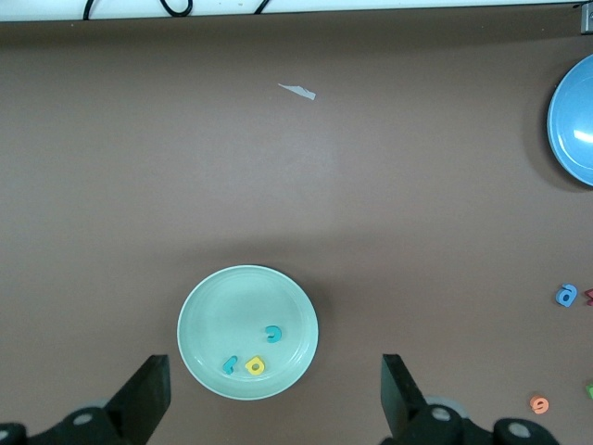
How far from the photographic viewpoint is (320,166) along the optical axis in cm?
51.8

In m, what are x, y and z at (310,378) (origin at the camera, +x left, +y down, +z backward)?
(-0.017, 0.231, -0.544)

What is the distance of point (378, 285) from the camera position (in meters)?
0.54

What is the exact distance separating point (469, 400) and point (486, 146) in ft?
1.29

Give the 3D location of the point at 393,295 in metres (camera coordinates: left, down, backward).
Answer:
(-0.141, 0.103, -0.539)

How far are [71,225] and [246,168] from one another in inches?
10.29

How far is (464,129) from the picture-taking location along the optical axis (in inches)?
20.63

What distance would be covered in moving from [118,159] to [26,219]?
15.5 cm

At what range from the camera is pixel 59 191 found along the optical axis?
1.650 ft

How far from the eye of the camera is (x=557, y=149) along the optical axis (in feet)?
1.70

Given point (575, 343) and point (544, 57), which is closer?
point (544, 57)

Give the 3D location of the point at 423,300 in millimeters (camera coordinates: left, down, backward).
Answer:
(-188, 113, -542)

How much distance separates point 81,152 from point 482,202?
585 millimetres

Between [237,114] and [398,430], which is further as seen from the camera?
[237,114]

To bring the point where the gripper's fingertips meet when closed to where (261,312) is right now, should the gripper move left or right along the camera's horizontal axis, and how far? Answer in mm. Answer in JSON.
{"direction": "left", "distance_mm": 45}

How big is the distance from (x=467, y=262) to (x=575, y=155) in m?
0.23

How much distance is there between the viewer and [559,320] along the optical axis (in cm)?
55.6

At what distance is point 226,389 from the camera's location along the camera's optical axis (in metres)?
0.52

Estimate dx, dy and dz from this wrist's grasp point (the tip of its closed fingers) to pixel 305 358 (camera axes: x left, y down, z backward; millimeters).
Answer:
(-19, 129, -355)

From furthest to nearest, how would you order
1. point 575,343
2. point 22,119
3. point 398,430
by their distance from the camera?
point 575,343, point 22,119, point 398,430

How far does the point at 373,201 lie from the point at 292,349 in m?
0.25

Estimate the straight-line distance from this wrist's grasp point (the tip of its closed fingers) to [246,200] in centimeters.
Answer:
37.3

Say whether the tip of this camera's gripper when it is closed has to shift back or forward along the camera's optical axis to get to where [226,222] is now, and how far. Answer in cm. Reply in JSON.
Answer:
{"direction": "forward", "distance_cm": 35.4}

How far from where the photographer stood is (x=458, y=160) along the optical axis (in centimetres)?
52.7

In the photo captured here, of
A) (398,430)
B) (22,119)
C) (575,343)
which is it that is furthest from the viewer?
(575,343)

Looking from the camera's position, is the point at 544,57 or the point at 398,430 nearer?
the point at 398,430

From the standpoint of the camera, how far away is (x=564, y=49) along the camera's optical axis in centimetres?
52.1
